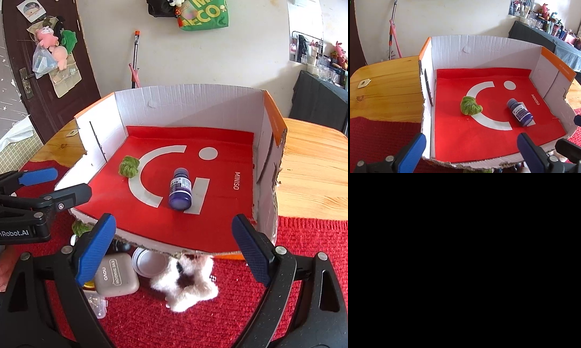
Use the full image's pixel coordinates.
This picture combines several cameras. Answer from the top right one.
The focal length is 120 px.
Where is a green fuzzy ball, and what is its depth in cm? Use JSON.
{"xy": [470, 106], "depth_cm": 20.4}
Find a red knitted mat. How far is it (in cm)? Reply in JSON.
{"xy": [373, 141], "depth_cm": 15.7}
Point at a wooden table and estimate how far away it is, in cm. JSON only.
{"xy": [385, 86], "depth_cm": 25.9}
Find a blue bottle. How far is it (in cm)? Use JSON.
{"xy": [520, 112], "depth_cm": 20.4}
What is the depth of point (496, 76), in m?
0.30
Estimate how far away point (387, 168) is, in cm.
5.2
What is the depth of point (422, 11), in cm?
85.2
